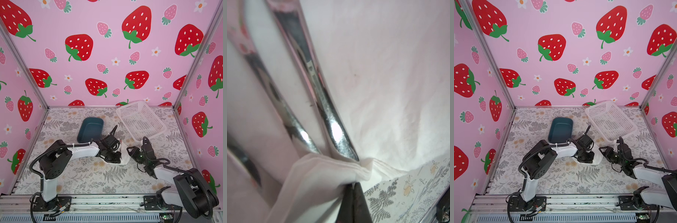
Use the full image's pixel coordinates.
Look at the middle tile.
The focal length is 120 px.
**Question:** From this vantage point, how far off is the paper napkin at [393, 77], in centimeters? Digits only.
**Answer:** 7.3

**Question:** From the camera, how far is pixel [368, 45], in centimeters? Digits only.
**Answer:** 6.6

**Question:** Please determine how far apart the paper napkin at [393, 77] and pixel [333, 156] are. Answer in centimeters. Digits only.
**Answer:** 5.9

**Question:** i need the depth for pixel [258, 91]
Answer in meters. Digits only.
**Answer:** 0.058

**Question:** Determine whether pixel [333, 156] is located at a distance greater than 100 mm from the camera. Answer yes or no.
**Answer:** no

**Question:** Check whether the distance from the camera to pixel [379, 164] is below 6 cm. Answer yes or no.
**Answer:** no

